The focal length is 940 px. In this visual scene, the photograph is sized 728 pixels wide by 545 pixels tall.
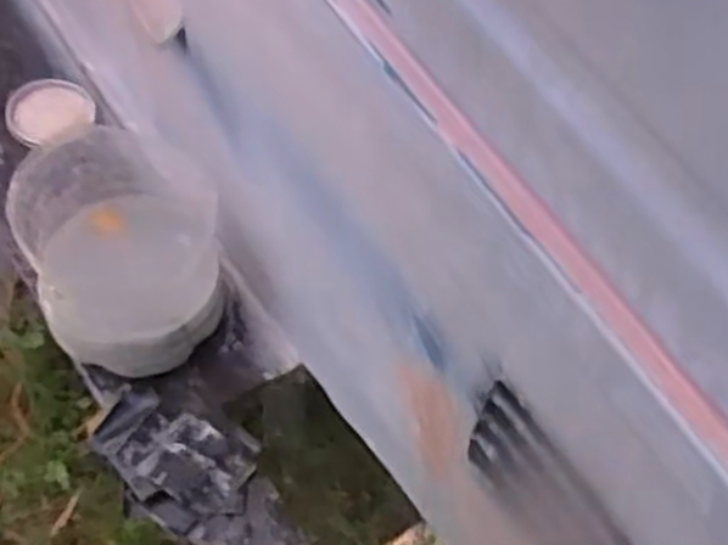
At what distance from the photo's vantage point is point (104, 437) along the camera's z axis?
93.4 cm

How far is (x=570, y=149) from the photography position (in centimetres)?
40.8

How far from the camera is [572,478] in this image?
1.854ft

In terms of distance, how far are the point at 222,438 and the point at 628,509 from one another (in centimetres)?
50.5

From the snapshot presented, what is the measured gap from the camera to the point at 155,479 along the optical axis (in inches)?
35.72

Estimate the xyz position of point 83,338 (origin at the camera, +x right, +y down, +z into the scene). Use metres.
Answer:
(-0.258, 0.063, 0.901)

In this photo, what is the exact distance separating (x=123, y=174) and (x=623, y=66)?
684mm

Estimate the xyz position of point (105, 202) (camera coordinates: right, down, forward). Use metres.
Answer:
(-0.254, -0.068, 0.972)

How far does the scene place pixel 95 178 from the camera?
94.9 centimetres

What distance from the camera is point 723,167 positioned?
1.066ft

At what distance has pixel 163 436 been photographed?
93.0 centimetres

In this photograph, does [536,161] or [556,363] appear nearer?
[536,161]

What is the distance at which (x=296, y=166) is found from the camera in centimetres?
75.0

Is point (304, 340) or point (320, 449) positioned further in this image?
point (320, 449)

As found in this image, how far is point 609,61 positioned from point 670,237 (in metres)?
0.074

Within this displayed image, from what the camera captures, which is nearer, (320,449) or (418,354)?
(418,354)

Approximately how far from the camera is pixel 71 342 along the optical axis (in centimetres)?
91.1

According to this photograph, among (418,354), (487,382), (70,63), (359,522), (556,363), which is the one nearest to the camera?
(556,363)

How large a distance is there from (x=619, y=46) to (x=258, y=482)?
2.175ft

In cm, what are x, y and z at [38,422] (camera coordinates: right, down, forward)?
(-53.3, 25.0, 160.5)

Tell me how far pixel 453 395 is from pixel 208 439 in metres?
0.336

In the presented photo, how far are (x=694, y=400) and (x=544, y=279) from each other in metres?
0.090

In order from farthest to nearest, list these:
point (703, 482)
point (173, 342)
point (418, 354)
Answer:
point (173, 342)
point (418, 354)
point (703, 482)
